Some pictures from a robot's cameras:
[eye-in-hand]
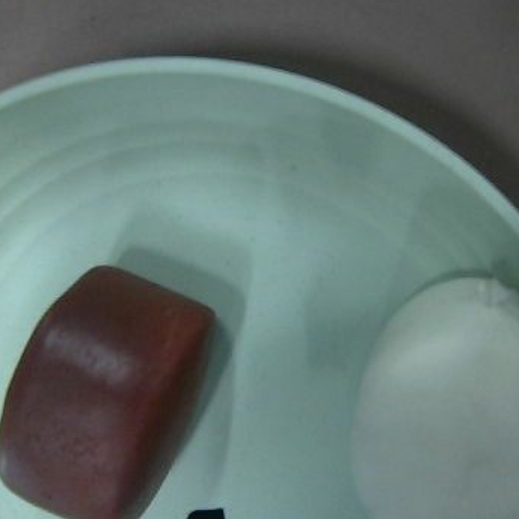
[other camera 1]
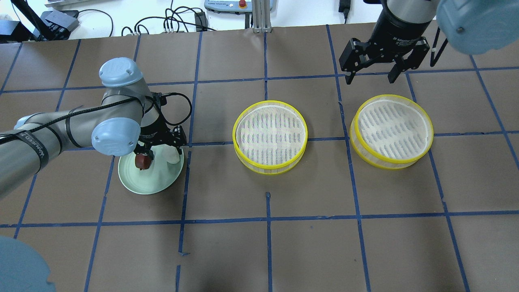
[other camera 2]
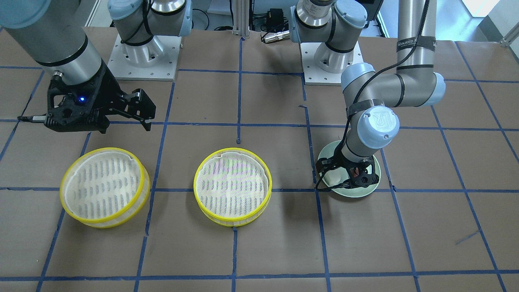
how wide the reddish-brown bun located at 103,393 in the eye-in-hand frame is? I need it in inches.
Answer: Just about 1.6in.
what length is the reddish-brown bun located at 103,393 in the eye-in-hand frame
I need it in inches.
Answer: I'd say 2.3in.
